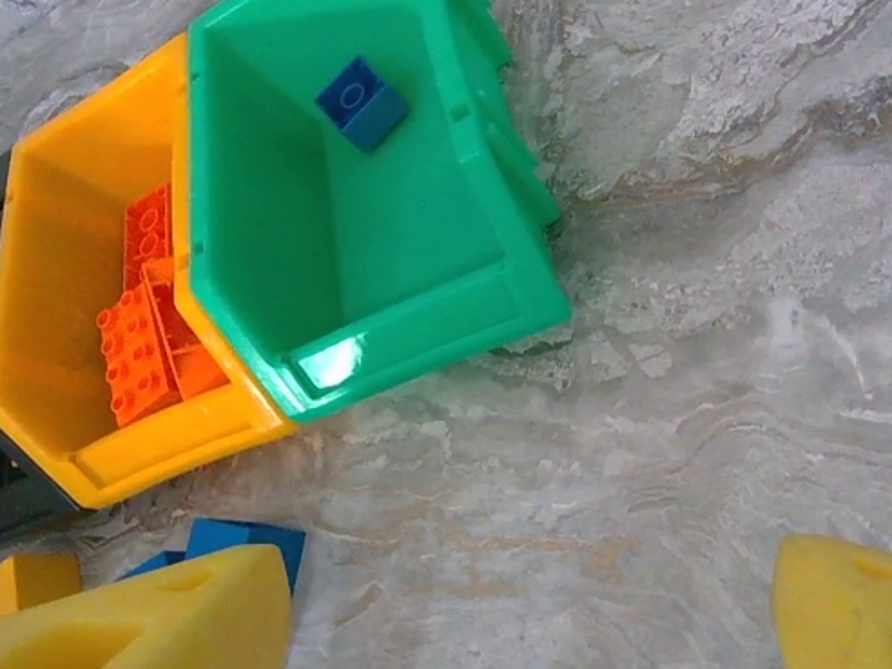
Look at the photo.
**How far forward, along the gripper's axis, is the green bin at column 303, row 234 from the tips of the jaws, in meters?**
It's 0.229 m.

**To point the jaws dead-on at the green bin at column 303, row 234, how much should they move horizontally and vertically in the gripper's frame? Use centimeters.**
Move 9.7 cm to the left and 3.3 cm down.

